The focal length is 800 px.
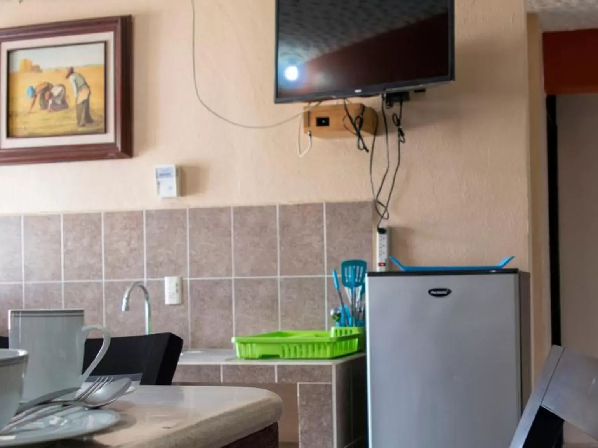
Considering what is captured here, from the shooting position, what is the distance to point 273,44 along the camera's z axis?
3.19 meters

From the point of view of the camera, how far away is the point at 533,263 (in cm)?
339

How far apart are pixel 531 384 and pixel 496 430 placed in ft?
1.46

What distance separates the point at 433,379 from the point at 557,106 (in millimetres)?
2935

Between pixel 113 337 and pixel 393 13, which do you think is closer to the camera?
pixel 113 337

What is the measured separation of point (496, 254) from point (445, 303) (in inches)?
19.3

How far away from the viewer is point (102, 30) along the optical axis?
11.3ft

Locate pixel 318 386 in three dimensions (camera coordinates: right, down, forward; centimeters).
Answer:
(6, 51, 253)

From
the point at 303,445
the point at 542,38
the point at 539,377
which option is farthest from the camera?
the point at 542,38

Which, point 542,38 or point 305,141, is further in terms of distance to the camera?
point 542,38

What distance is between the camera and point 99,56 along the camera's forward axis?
11.2 feet

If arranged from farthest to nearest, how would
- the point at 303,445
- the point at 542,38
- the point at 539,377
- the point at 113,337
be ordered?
the point at 542,38 → the point at 303,445 → the point at 113,337 → the point at 539,377

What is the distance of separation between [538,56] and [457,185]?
114 cm

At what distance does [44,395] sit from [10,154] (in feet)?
9.50

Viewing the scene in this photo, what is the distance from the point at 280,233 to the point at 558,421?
2385 mm

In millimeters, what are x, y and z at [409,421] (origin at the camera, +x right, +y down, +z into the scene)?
(339, 611, 2429)

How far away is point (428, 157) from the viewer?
9.58 ft

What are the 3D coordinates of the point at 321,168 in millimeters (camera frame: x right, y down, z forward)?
(88, -210, 3078)

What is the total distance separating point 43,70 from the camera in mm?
3512

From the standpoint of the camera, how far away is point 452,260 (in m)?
2.86

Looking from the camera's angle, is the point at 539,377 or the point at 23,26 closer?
the point at 539,377

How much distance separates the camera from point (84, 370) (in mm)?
1456

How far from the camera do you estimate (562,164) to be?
481 centimetres
